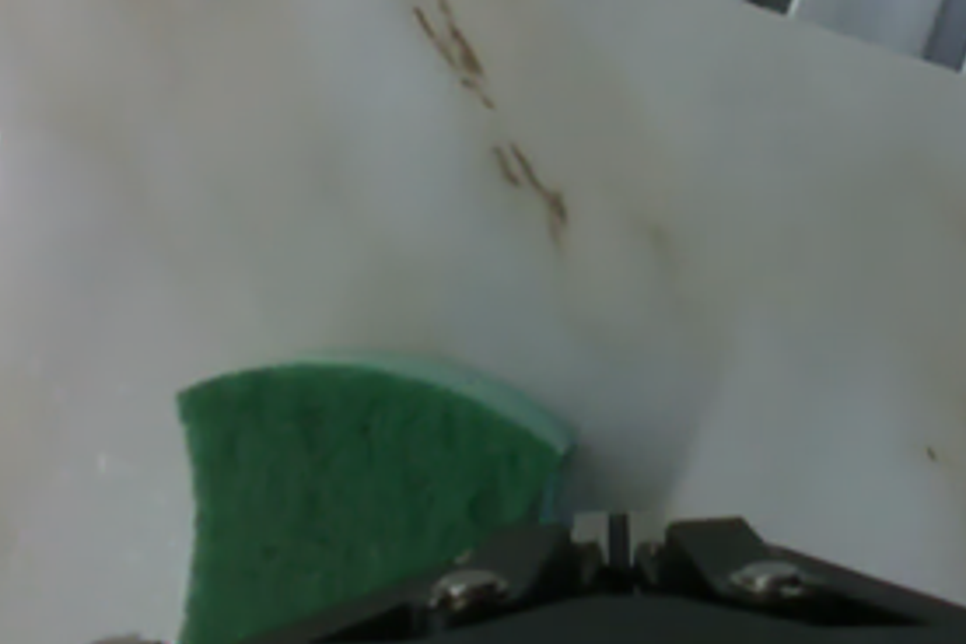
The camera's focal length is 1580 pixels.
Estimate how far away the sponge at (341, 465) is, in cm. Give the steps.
Physical size ≈ 7.0 cm
Opposite edges: (196, 522), (522, 396)
Size in the image = √((522 − 196)² + (522 − 396)²) = 350 px
Distance from the camera = focal length × physical size ÷ size in the image = 1580 × 7.0 ÷ 350 = 31.6 cm
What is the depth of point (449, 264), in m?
0.348
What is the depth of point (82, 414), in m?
0.353
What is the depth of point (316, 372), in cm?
32.1
